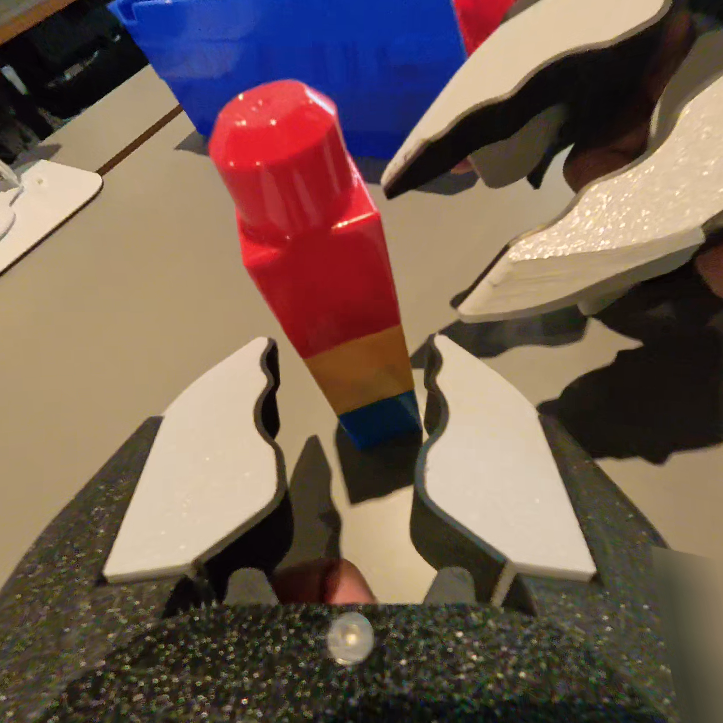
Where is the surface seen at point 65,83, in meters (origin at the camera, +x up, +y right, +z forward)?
(1.206, -1.295, 1.721)

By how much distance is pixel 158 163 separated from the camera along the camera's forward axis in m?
0.376

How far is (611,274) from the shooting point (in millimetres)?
97

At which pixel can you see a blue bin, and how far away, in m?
(292, 51), 0.255 m

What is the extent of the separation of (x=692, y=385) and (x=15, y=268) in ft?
1.538

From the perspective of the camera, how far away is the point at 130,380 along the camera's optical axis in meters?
0.230

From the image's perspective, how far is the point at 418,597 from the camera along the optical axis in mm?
140

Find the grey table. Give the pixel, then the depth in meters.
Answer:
[66, 388], 0.237 meters

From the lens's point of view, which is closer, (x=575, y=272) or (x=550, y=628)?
(x=550, y=628)

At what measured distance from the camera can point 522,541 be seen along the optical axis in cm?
6.6

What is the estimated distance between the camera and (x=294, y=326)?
104 mm

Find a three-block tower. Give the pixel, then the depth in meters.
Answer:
(322, 272), 0.094 meters

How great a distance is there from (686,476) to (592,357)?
0.057 m

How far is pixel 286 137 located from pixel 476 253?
0.571 ft

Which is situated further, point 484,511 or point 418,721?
point 484,511

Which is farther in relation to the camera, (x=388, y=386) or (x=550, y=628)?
(x=388, y=386)

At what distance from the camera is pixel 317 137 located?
7.4cm

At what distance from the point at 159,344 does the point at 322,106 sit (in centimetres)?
20.7

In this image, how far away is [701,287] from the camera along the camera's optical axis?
184mm

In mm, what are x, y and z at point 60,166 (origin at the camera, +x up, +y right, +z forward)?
(204, -317, 412)
